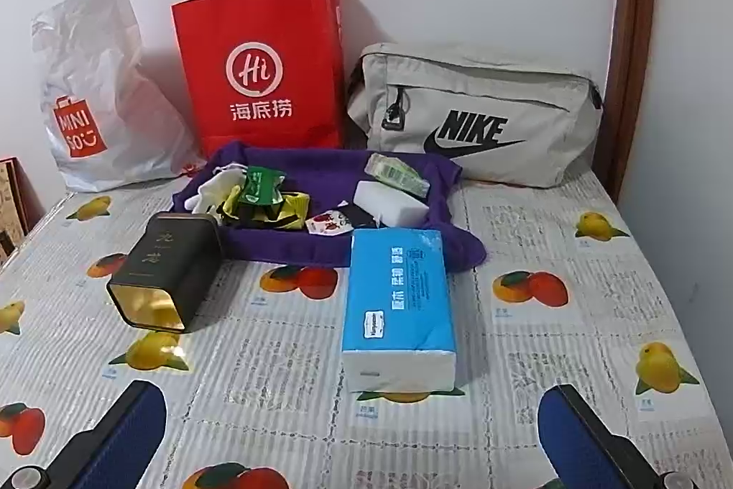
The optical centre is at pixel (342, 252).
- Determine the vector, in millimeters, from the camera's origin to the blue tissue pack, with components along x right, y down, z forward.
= (34, 50, 339)
